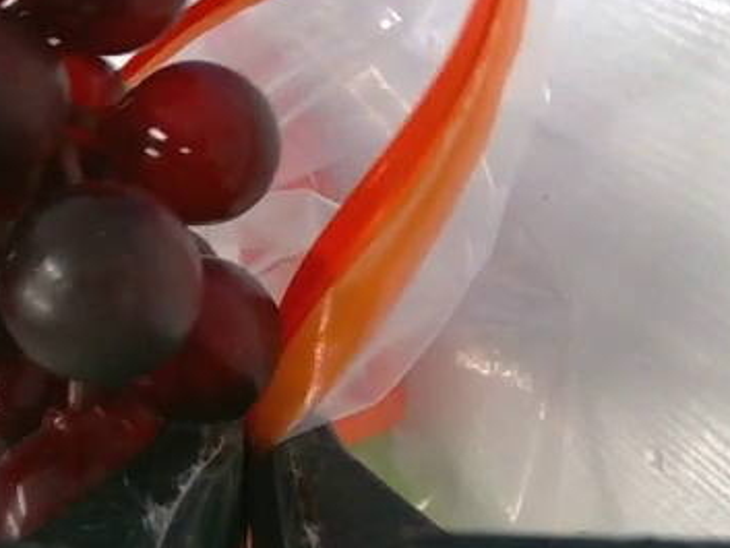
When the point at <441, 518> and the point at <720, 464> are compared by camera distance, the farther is the point at <441, 518>.
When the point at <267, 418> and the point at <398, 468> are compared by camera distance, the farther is the point at <398, 468>.
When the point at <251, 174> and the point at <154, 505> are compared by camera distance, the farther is the point at <251, 174>.
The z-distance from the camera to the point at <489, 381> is 25.0 centimeters.
